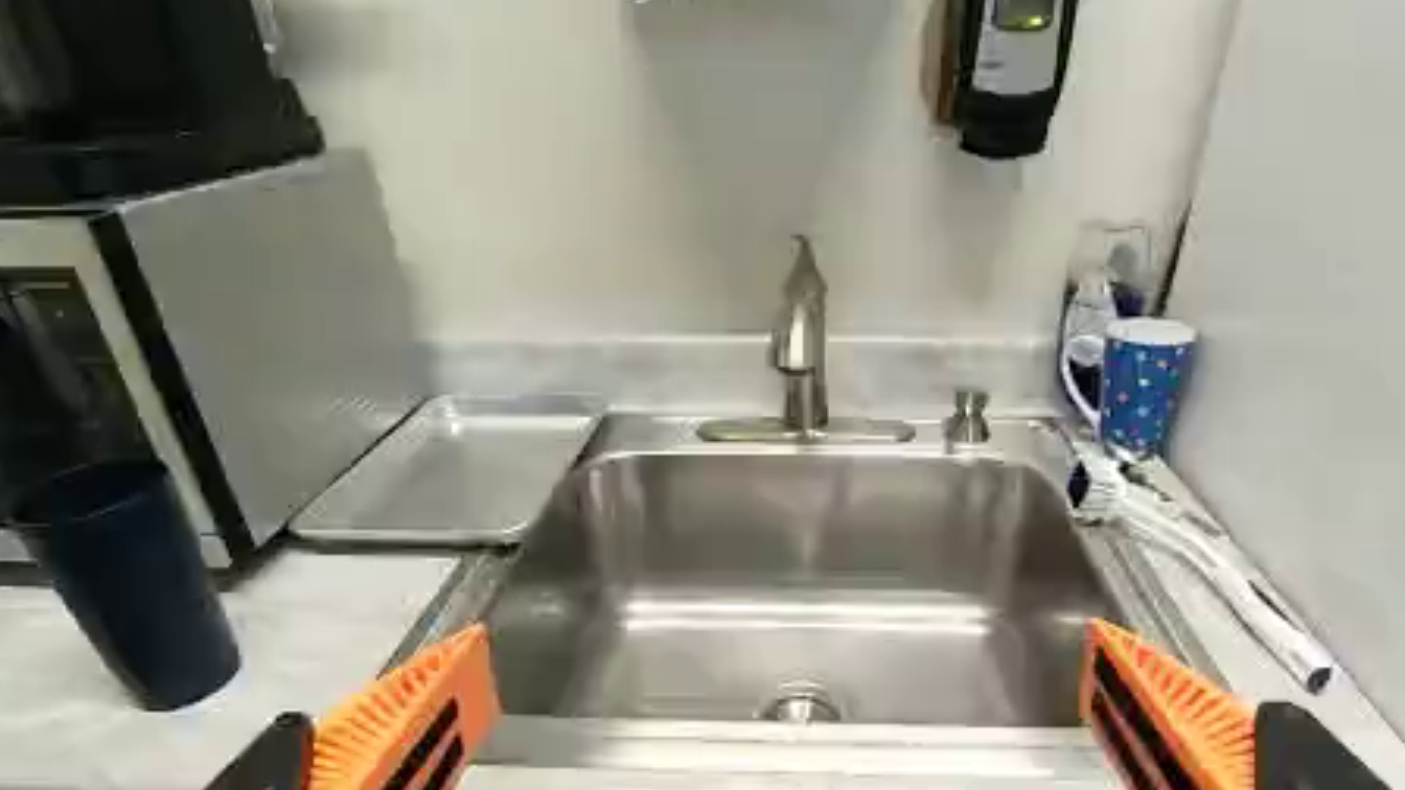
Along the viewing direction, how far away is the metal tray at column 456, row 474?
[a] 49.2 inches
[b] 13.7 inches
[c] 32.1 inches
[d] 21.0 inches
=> [c] 32.1 inches
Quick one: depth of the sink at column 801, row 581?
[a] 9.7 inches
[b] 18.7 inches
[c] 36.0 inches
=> [c] 36.0 inches
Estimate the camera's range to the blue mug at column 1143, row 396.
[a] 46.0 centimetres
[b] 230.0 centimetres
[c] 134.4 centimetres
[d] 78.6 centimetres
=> [d] 78.6 centimetres
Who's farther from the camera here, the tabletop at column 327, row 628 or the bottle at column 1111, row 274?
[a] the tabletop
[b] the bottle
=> [b] the bottle
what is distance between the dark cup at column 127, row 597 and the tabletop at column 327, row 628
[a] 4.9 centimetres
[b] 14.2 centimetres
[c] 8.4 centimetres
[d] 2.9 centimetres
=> [b] 14.2 centimetres
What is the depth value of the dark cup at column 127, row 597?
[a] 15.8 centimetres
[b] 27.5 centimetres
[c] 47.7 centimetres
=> [c] 47.7 centimetres
